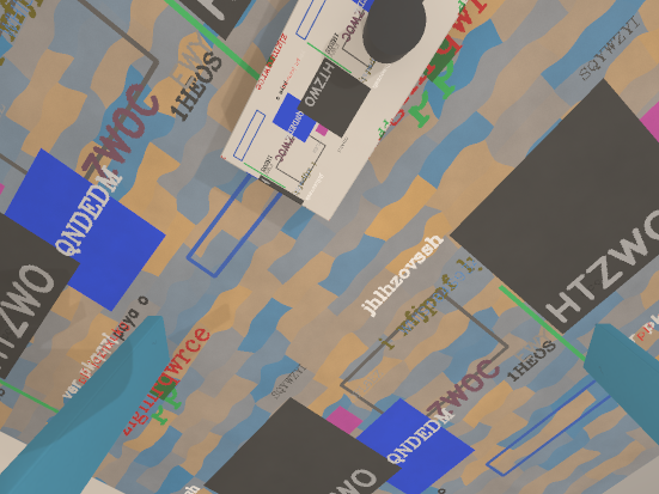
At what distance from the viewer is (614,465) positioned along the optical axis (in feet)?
1.270

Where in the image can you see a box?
(336, 79)

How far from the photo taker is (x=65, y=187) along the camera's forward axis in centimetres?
29.3

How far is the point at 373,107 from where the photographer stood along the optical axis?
0.224m

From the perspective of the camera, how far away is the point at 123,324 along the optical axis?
0.335m

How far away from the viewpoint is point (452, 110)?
26.8cm

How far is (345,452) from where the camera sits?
15.15 inches

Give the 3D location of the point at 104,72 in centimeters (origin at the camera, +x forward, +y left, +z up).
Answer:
(26.4, 16.0, 12.4)

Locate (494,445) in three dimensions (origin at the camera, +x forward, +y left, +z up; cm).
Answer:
(37.9, -17.4, -20.9)

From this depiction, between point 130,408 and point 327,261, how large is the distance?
9.39 inches

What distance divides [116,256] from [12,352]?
149mm

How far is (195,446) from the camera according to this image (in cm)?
38.4

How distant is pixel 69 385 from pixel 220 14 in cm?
35.8

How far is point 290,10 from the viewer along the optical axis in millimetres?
248

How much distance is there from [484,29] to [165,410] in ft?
1.417

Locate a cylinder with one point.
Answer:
(394, 25)

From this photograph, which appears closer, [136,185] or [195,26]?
[195,26]
